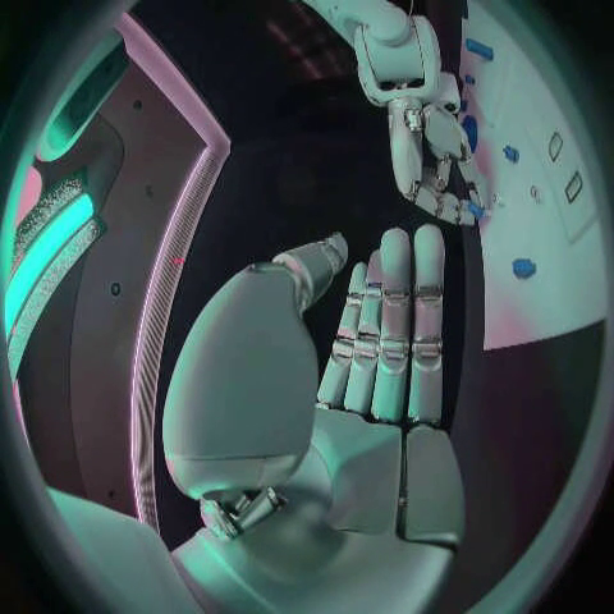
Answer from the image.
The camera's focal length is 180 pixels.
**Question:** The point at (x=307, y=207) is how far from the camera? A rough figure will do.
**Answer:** 871 millimetres

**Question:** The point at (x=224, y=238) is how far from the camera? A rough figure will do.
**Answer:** 1080 millimetres

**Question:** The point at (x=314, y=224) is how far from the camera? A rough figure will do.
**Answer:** 834 millimetres

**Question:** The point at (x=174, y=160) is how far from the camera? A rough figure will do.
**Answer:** 1054 millimetres

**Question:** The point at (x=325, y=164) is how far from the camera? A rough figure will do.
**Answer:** 891 millimetres

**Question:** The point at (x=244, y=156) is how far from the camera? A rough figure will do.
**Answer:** 1264 millimetres

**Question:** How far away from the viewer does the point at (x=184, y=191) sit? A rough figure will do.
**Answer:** 1172 millimetres

